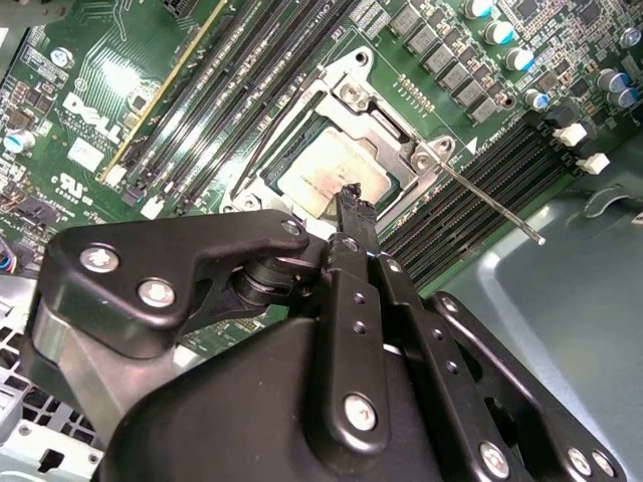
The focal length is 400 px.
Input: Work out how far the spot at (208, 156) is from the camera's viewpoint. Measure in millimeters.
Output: about 183 millimeters
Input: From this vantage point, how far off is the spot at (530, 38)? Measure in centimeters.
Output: about 16.4 centimeters
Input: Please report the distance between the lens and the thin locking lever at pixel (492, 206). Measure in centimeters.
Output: about 19.7 centimeters
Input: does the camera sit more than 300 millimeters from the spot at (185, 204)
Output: no
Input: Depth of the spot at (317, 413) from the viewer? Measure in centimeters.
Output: about 6.4 centimeters
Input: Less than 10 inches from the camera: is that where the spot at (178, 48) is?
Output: yes
